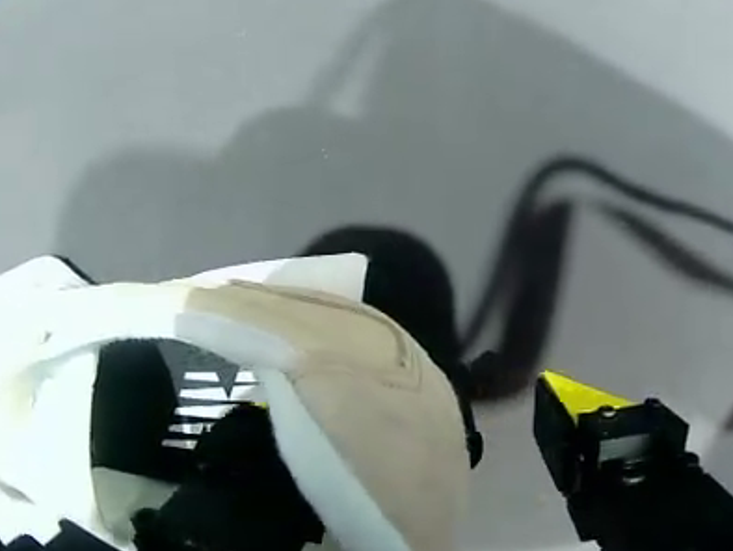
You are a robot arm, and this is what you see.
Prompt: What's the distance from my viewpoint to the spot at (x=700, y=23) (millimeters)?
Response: approximately 159 millimeters

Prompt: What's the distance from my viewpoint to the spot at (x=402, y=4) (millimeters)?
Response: approximately 156 millimeters

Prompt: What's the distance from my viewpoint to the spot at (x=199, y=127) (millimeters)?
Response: approximately 155 millimeters

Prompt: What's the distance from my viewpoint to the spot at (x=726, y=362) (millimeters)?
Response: approximately 167 millimeters

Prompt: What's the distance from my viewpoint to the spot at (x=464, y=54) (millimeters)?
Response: approximately 157 millimeters

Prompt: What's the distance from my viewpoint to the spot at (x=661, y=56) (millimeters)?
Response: approximately 160 millimeters

